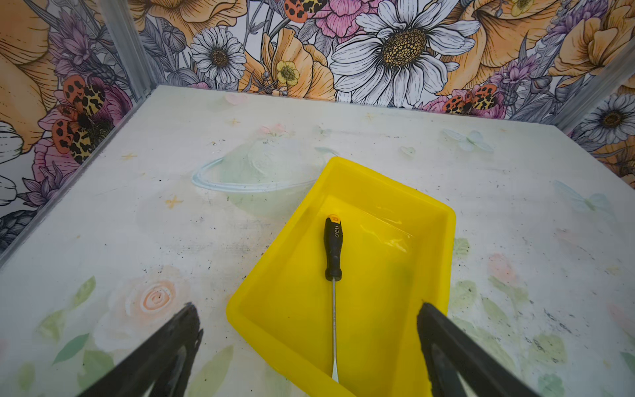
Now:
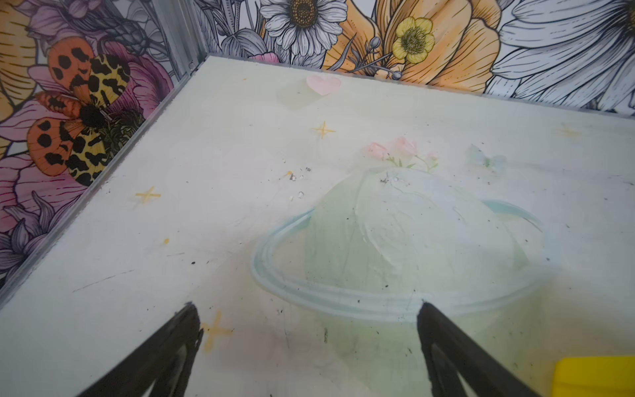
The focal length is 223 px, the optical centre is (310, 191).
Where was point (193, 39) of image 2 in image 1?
[147, 75]
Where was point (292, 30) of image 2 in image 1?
[214, 68]
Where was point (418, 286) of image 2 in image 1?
[274, 179]
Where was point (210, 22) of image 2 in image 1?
[158, 64]
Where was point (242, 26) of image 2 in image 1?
[181, 66]
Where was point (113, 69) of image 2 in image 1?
[95, 93]
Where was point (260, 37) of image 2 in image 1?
[194, 73]
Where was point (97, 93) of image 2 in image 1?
[87, 107]
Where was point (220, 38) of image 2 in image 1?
[166, 73]
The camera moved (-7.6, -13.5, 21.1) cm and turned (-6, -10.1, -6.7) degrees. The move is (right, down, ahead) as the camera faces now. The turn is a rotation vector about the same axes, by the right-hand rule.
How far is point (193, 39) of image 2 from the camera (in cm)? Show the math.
Match in image 1: (147, 75)
Lens distortion: small, but non-square pixels can throw off triangulation
Depth by eye ≈ 36.8 cm
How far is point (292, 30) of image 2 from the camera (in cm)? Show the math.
Match in image 1: (214, 68)
Lens distortion: small, but non-square pixels can throw off triangulation
Depth by eye ≈ 35.0 cm
